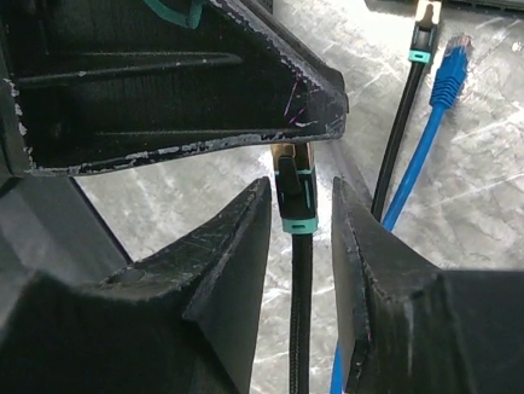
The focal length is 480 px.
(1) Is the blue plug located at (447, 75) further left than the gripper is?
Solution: No
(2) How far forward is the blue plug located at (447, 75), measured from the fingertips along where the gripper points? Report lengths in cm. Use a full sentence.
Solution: The forward distance from the fingertips along the gripper's pointing direction to the blue plug located at (447, 75) is 9.8 cm.
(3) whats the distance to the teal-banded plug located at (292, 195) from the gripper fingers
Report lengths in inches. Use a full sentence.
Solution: The teal-banded plug located at (292, 195) lies roughly 0.1 in from the fingertips.
